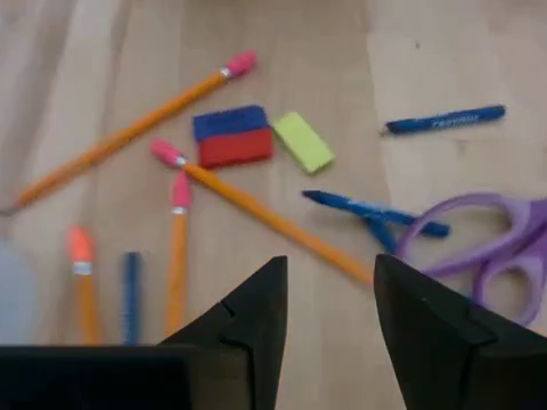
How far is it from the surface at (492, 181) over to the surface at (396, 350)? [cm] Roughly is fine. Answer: About 18cm.
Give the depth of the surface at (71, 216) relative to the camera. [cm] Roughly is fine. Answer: About 24cm.
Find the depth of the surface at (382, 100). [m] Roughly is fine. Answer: About 0.25m.
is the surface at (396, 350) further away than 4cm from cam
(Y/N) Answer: Y.
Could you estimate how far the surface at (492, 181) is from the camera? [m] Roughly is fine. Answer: About 0.22m.
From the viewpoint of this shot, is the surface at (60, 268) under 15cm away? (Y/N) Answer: N.
